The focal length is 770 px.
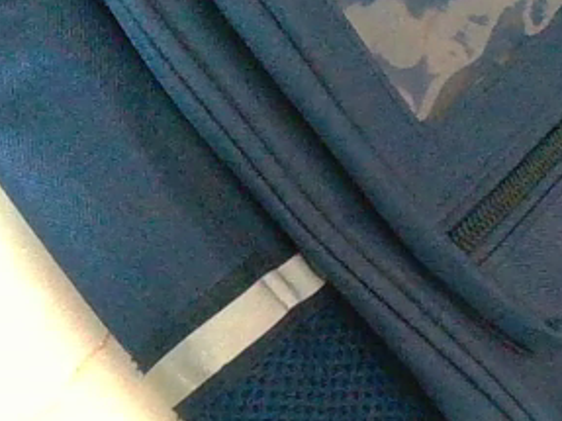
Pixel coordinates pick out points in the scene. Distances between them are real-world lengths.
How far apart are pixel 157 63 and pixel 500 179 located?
0.084 m

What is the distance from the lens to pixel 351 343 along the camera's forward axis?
18.3cm

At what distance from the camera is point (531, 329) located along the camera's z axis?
7.00 inches

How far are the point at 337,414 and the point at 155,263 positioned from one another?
0.055 meters

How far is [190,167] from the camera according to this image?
0.587 feet

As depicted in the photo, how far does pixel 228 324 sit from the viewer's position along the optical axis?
0.175 m

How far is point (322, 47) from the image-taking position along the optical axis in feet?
0.582

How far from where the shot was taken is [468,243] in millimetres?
177

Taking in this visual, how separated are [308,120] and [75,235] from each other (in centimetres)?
5.8

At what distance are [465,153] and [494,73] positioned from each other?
0.025m

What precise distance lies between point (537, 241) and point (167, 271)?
8.9 cm

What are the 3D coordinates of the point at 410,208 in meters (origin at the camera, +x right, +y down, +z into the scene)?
(0.029, 0.000, 0.173)

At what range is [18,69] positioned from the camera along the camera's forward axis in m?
0.178

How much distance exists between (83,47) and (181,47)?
0.076ft

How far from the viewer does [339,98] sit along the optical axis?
0.579ft

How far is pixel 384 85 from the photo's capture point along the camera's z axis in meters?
0.181

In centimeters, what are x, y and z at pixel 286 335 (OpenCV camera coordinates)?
(0.2, 2.9, 17.8)

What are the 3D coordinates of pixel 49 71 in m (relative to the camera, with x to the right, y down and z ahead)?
(-0.050, -0.030, 0.178)
